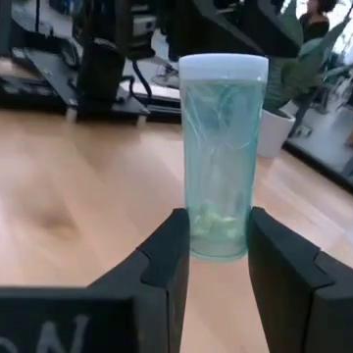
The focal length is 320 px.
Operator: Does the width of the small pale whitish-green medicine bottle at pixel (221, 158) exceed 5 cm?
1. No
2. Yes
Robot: 1
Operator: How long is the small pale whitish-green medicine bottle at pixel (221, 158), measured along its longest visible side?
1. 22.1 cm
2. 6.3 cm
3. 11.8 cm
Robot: 2
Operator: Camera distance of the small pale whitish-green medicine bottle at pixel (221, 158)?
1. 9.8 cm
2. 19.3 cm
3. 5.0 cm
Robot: 1
